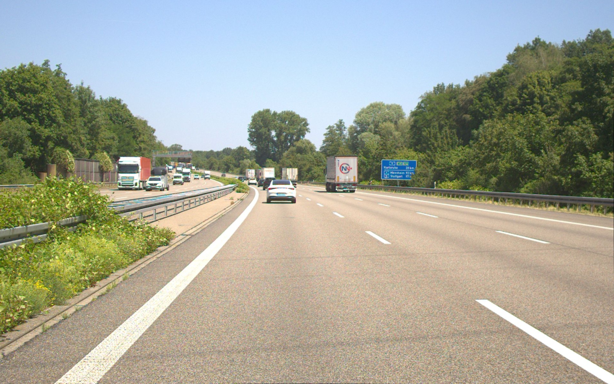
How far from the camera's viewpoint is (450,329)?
1105cm

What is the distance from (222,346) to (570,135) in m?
55.3

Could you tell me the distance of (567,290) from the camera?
48.8 feet

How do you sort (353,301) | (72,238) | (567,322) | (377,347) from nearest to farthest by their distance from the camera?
(377,347) → (567,322) → (353,301) → (72,238)

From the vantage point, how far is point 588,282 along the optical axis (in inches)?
631

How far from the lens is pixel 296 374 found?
847cm

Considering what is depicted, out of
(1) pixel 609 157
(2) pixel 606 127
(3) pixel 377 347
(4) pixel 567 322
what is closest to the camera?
(3) pixel 377 347

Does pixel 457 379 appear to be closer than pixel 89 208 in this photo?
Yes

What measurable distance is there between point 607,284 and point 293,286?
458cm

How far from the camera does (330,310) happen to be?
41.2 feet

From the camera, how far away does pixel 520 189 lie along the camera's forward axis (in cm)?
7500

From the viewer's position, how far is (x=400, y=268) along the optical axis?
18.4 m

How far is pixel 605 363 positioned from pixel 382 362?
1825mm

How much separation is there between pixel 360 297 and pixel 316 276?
294cm

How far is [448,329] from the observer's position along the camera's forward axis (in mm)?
11104

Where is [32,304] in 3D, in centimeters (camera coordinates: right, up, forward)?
(-282, -119, 1134)

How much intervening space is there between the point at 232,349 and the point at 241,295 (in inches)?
179

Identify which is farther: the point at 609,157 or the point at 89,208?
the point at 609,157

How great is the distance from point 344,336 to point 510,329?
1.70 m

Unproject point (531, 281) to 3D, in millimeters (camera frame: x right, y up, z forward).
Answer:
(3331, -1361, 16094)

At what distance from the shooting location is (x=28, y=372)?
8476mm

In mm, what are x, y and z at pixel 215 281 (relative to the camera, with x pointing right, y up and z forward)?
(-1307, -1342, 15925)

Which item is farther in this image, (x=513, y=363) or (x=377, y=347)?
(x=377, y=347)
